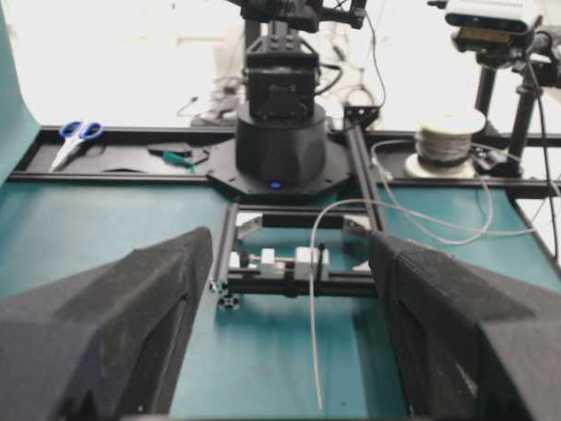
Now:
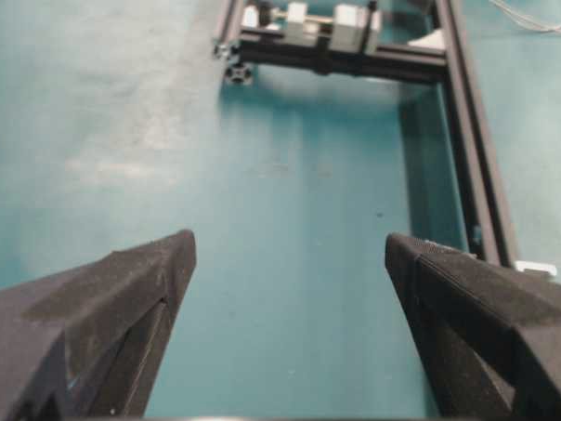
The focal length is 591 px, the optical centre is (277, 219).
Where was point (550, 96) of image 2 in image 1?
hidden
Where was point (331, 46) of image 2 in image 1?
[294, 277]
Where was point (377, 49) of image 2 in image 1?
[329, 276]
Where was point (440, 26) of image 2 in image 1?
hidden
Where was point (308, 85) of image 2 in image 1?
[282, 306]
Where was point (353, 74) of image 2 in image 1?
[314, 295]
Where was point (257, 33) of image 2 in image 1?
[240, 272]
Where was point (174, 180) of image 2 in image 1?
[186, 390]
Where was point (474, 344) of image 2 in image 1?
on the gripper
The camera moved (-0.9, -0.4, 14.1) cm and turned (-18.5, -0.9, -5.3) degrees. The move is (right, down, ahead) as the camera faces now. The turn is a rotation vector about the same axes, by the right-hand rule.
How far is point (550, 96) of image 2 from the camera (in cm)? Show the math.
In image 1: hidden, so can't triangulate
Depth by eye ≈ 46.6 cm
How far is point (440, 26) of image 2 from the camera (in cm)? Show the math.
In image 1: hidden, so can't triangulate
Depth by eye ≈ 45.9 cm
